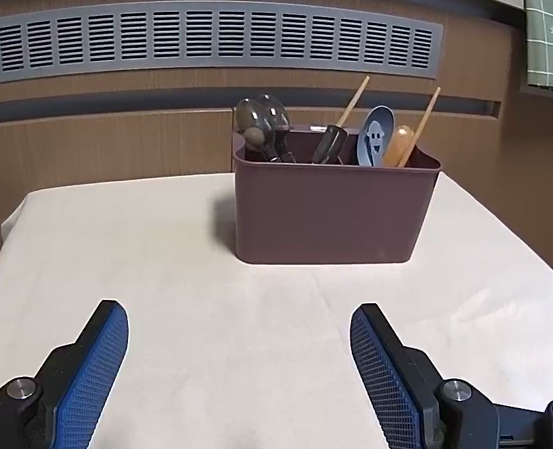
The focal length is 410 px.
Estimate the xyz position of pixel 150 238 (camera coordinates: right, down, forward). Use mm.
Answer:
(-127, 15, 396)

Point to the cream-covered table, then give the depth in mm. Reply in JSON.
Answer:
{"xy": [170, 282], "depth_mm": 344}

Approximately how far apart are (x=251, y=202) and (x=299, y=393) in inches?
6.32

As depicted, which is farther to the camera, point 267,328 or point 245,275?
point 245,275

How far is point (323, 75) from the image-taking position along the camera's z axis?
0.484 m

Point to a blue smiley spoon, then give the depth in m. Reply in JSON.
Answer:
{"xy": [375, 137], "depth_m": 0.390}

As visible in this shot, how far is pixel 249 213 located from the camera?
347mm

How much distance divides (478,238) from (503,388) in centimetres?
21.8

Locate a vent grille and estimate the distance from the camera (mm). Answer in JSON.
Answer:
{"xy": [213, 45], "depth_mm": 430}

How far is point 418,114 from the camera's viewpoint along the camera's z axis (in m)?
0.551

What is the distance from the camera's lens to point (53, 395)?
71mm

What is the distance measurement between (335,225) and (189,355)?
6.63 inches

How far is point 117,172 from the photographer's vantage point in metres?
0.482

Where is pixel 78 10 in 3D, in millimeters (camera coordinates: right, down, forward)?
(-216, -237, 366)

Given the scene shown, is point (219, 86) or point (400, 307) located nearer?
point (400, 307)

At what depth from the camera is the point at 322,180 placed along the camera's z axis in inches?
13.08

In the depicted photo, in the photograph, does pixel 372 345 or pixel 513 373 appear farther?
pixel 513 373

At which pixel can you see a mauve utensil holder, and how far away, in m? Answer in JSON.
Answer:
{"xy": [332, 209], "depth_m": 0.350}

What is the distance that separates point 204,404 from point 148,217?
0.238 meters

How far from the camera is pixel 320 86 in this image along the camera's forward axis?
492 mm

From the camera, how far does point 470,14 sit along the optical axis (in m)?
0.485
